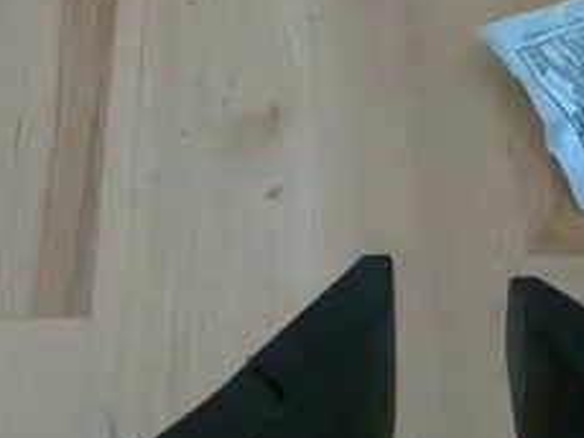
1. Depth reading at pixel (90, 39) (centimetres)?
18.1
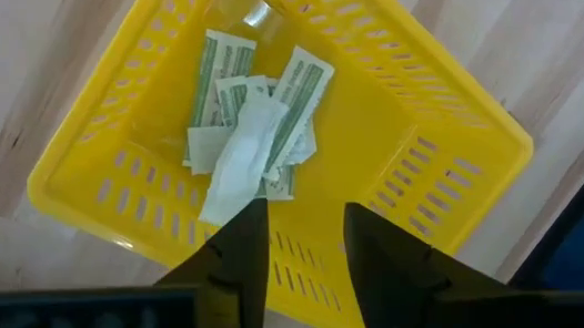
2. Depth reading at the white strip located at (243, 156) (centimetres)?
15.5
